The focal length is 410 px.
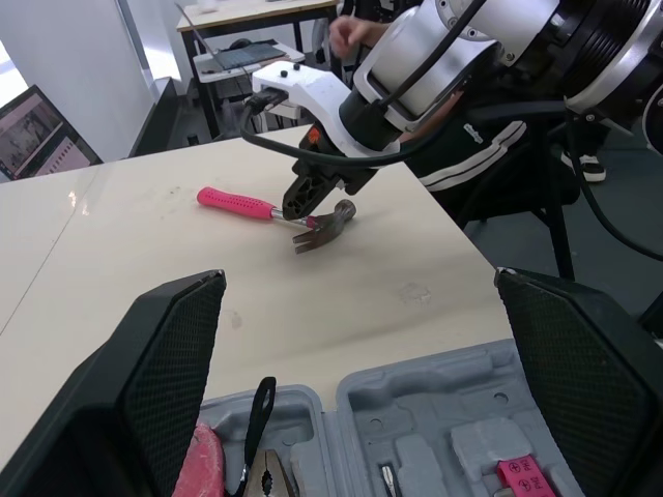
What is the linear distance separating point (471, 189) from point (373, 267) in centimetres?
71.8

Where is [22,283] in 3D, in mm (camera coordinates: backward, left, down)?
(-386, 297, 33)

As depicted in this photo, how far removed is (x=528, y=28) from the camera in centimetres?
22.6

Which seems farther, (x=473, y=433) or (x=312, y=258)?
(x=312, y=258)

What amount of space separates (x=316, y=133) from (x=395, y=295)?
5.44 inches

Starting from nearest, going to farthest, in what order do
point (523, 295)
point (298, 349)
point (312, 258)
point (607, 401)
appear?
point (607, 401), point (523, 295), point (298, 349), point (312, 258)

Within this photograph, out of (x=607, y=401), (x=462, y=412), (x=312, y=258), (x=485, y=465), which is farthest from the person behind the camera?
(x=312, y=258)

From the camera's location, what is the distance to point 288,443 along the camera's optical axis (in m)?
0.211

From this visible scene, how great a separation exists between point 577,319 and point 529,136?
92.7cm

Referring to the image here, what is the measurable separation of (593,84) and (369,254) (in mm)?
197

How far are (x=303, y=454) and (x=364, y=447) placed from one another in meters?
0.031

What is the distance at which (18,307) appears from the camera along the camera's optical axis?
35.7 cm

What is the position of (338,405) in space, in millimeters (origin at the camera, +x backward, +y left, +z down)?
(-218, -5, 85)

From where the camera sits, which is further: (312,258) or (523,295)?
(312,258)

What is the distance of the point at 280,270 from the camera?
348 mm

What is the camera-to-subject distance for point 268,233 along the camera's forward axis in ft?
1.304

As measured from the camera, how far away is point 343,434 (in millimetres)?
205

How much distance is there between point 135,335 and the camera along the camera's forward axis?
6.5 cm

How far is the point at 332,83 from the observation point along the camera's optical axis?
30.6cm

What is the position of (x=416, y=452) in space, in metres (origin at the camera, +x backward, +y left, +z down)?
(-0.195, -0.042, 0.099)

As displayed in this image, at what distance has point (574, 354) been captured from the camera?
7.1cm

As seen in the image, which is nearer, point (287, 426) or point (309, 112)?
point (287, 426)

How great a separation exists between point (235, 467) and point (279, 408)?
3.6 cm
